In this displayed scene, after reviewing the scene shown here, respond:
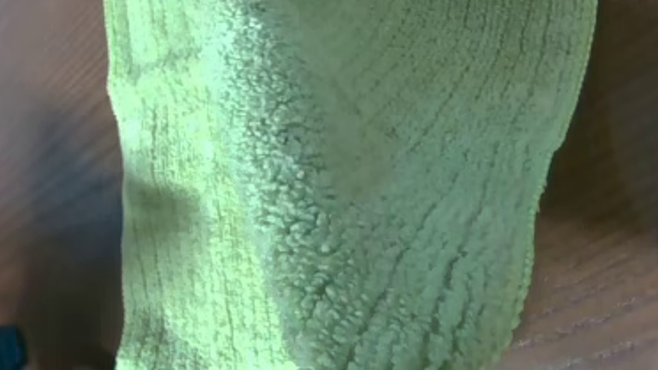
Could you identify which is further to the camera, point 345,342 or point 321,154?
point 321,154

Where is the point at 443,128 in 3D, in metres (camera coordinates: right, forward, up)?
(0.033, 0.166, 0.016)

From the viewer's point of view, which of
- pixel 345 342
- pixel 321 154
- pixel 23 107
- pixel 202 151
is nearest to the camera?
pixel 345 342

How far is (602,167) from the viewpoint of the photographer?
166 millimetres

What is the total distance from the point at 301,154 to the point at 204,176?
150 mm

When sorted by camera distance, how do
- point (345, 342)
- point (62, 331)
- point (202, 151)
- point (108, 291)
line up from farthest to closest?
point (62, 331)
point (108, 291)
point (202, 151)
point (345, 342)

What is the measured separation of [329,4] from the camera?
0.208 meters

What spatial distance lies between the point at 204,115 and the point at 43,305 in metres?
0.167

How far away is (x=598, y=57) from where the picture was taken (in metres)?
0.170

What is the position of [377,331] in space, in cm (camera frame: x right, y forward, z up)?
(0.7, 8.6, -2.2)

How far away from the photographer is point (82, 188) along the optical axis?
1.065ft

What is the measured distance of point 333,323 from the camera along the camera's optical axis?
87mm

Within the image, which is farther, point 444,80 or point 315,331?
point 444,80

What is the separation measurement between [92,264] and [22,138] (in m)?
0.115

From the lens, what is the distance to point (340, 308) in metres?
0.089

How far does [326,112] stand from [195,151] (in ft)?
0.464

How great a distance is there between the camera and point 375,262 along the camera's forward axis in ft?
0.324

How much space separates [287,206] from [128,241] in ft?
0.653

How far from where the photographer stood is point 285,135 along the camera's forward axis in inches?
4.77

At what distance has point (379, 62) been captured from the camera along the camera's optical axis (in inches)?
7.25

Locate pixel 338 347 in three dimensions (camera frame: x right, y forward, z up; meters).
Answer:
(0.002, 0.084, -0.024)

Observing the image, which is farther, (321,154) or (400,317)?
(321,154)

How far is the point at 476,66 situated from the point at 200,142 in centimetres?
13.4
